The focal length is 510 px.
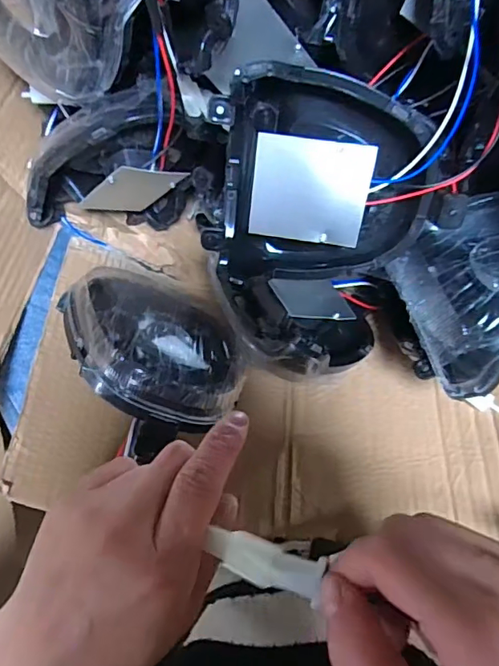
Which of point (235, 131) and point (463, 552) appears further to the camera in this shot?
point (235, 131)

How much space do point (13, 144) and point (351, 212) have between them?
0.854 ft

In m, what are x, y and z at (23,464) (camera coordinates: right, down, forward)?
(-0.134, 0.078, 0.302)

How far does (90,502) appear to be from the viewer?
200 mm

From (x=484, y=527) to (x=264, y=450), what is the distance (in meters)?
0.158

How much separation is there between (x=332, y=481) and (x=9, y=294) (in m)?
0.269

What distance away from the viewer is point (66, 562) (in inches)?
7.50

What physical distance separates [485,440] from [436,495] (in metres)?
0.054

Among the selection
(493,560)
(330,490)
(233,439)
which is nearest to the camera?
(493,560)

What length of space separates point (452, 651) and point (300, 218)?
0.805 ft

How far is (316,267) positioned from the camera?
354mm

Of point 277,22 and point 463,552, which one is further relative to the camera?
point 277,22

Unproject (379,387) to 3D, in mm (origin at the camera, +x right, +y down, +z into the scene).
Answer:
(104, 43, 406)

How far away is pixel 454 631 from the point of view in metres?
0.135

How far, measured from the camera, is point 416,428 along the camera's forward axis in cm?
38.2

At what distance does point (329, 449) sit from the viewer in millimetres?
388

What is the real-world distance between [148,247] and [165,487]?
286 millimetres

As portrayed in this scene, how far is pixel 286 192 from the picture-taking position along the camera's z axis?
31.4 cm

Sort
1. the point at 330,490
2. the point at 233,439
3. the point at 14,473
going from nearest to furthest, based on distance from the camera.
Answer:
the point at 233,439 < the point at 14,473 < the point at 330,490

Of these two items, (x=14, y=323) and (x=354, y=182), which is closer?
(x=354, y=182)

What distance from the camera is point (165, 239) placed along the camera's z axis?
1.589 ft

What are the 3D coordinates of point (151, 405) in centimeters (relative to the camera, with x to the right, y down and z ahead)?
(-5.6, 4.1, 29.0)

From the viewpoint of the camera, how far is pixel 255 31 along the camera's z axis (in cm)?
31.9
